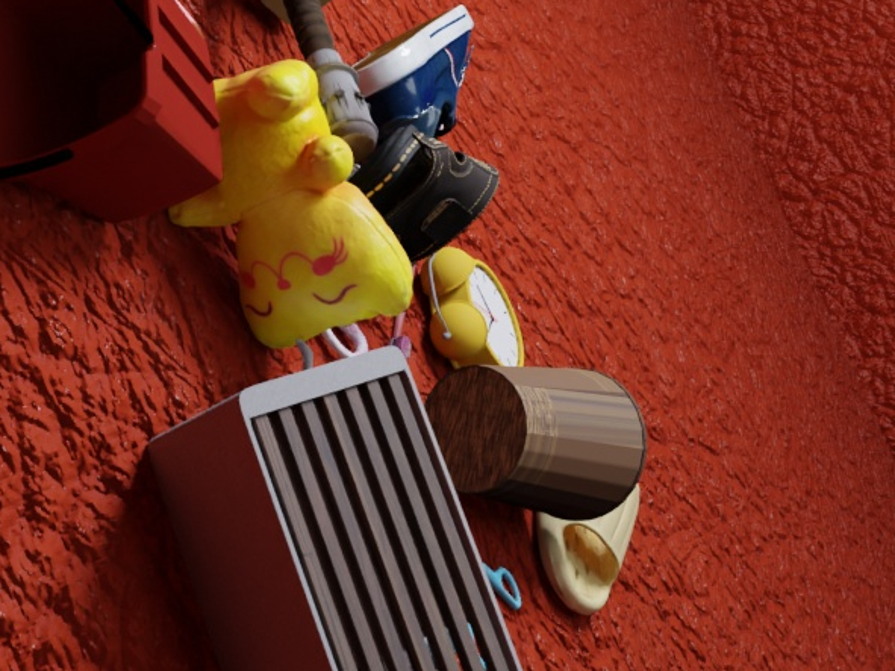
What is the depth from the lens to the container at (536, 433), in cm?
114.1
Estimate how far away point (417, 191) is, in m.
1.027
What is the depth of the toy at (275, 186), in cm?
93.0
